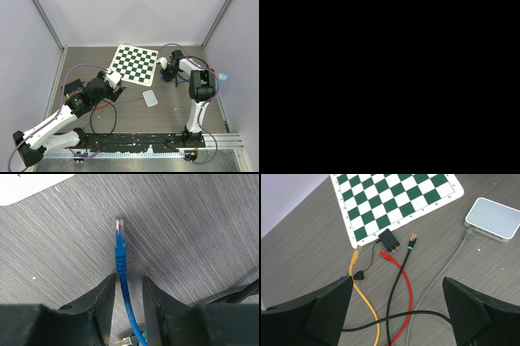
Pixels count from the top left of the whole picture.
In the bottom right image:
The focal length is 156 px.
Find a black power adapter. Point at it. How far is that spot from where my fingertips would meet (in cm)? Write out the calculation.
Where the fingertips would meet: pixel (396, 279), depth ≈ 14.9 cm
Black power adapter: pixel (389, 240), depth ≈ 39.1 cm
Ahead = object depth − fingertip depth = 39.1 − 14.9 = 24.2 cm
Right of the fingertips ≈ -2.4 cm
Down from the fingertips ≈ -6.9 cm
Total distance = √(ahead² + right² + down²) = √(24.2² + (-2.4)² + (-6.9)²) = 25.3 cm
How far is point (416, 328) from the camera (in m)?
0.35
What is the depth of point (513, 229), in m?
0.32
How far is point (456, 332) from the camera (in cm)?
11.4
